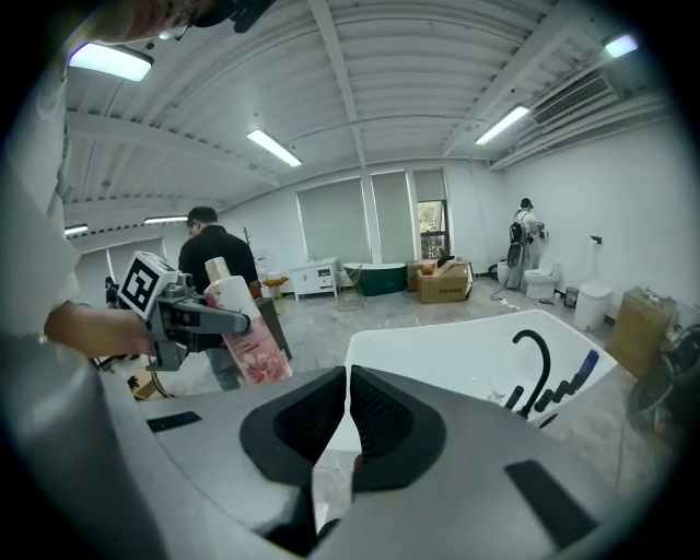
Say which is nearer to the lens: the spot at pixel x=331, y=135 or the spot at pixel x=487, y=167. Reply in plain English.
Should be the spot at pixel x=331, y=135.

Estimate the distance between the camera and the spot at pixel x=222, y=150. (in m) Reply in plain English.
Estimated at 1.72 m.

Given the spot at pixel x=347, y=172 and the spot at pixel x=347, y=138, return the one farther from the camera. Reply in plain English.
The spot at pixel x=347, y=172.

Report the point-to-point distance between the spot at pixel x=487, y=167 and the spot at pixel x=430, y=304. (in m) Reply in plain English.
It's about 3.67 m.

